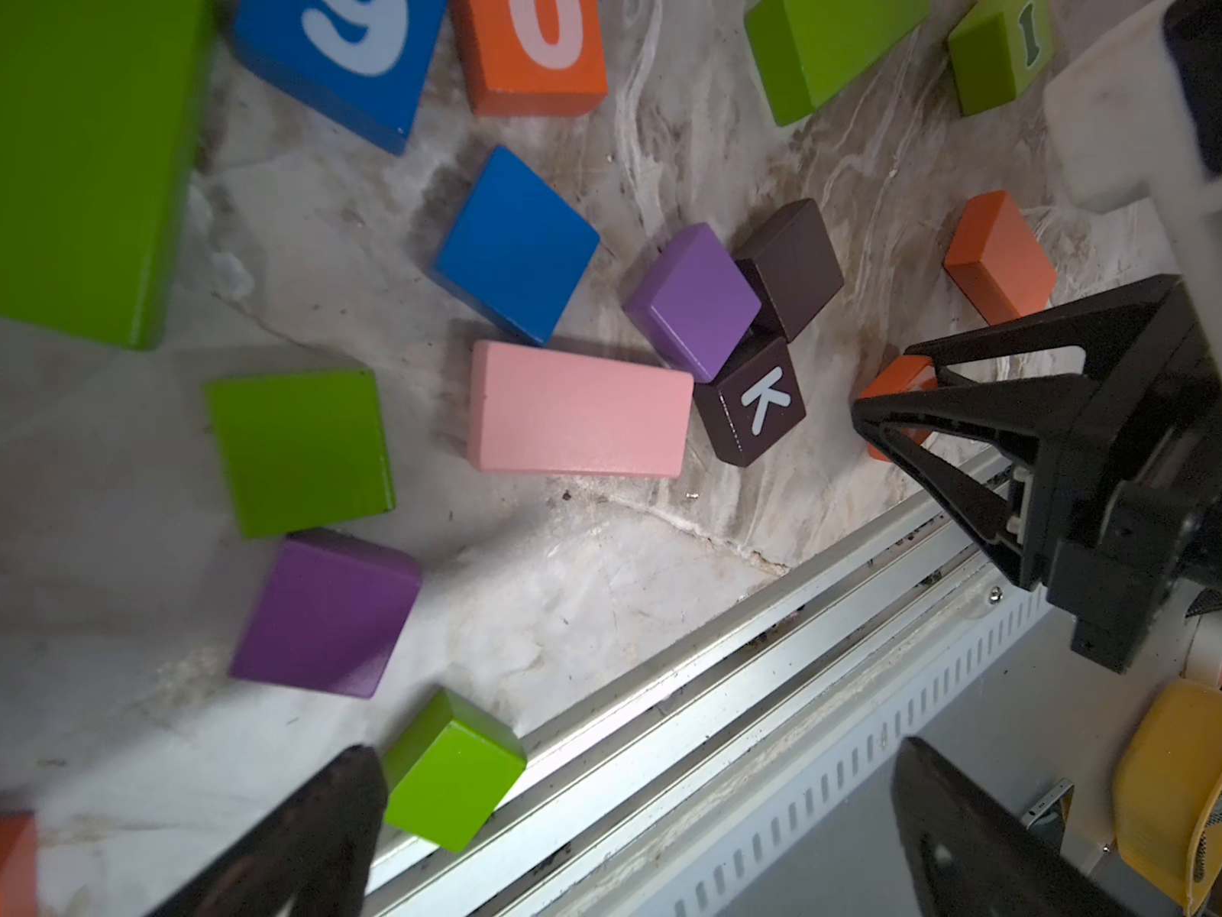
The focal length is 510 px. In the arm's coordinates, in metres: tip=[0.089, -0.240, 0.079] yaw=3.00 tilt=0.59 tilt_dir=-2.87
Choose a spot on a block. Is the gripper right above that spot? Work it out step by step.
Block: pixel (301, 431)
Where the gripper would land: (514, 604)
Error right in the picture ≈ -0.046 m
Error up in the picture ≈ 0.054 m
Picture right, in the arm's axes = (cos(yaw), sin(yaw)) = (cos(3.00), sin(3.00)) = (-0.990, 0.141)
Picture up, in the arm's axes = (-sin(yaw), cos(yaw)) = (-0.141, -0.990)
Move = error right · picture right + error up · picture up = -0.046 · (-0.990, 0.141) + 0.054 · (-0.141, -0.990) = (0.038, -0.060) m
New position = tip + move = (0.089, -0.240) + (0.038, -0.060) = (0.127, -0.300) m
Length of the move = √(0.038² + (-0.060)²) = 0.071 m
Lined up (within 0.02 m)? 0.071 ≥ 0.02, so no
